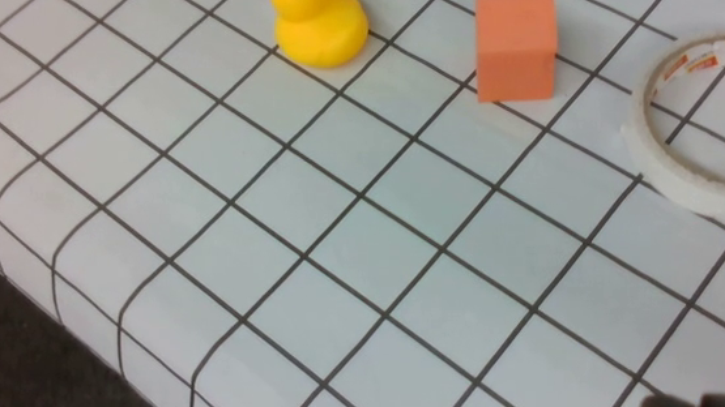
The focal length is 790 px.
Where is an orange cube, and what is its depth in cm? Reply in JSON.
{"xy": [516, 42], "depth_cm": 35.5}
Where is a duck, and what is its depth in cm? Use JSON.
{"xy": [316, 17], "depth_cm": 39.5}
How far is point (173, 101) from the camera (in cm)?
41.1
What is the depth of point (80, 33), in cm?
44.1
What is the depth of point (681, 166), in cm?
33.9
